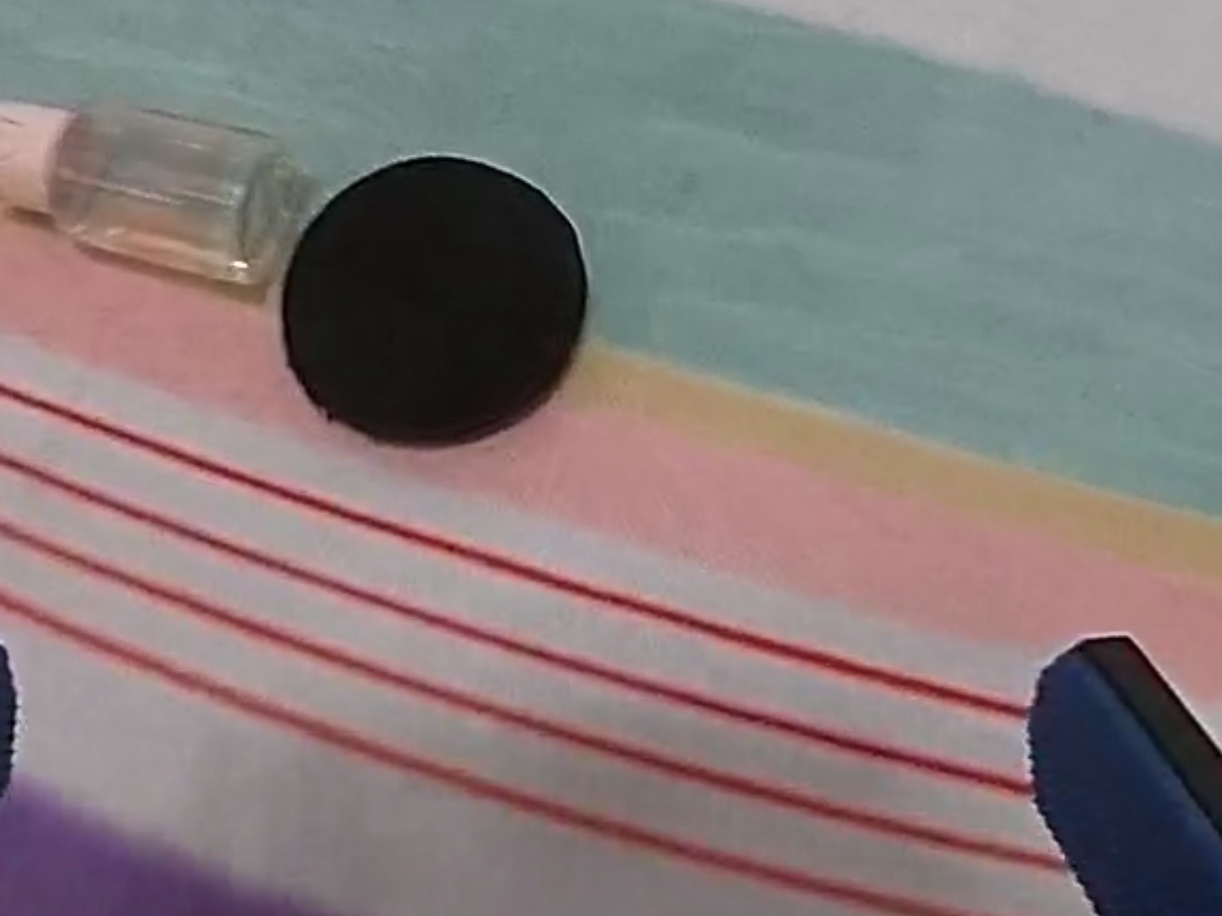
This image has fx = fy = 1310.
[request] Hey, can you tell me if the black disc is wider than 2.4 cm? Write 1 for yes and 0 for no.
[reply] 1
[request] Right or left: which way would the small bottle need to move to be horizontally centred in the frame?
[reply] right
[request] The black disc stays where it is. Does the small bottle need to be moved left or right to reach it?
[reply] right
